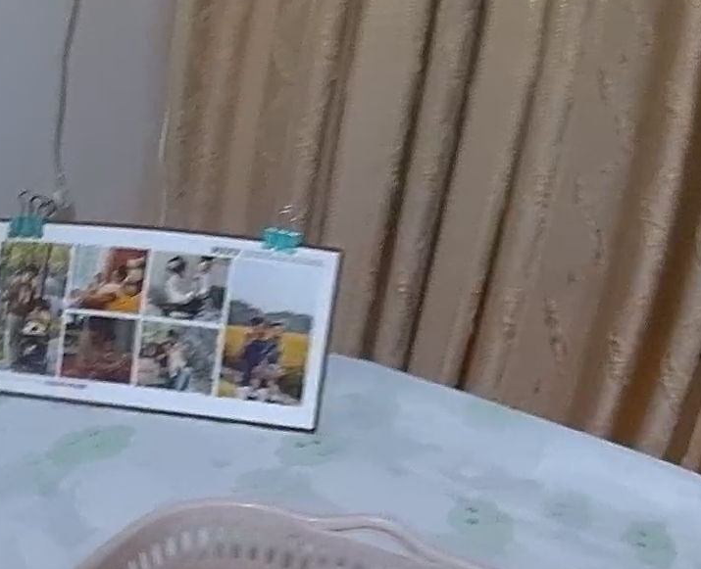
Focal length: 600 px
What's the camera depth reading for pixel [408, 60]? Maybe 0.908 m.
need distance pixel [408, 60] to pixel [53, 311] 0.680 m or so.
So how far away from us is pixel [152, 192] in this picture? Estimated at 1.187 m.
When you look at this picture and think about how far things are from the camera, which would you say is nearer, pixel [380, 341] or pixel [86, 406]? Pixel [86, 406], I think.
